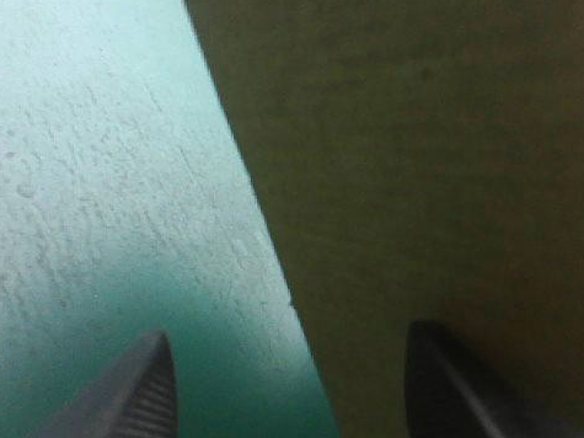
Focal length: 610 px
the spot at pixel [524, 36]/the spot at pixel [416, 257] closer to camera	The spot at pixel [524, 36].
depth to the brown board at [422, 154]	0.102 m.
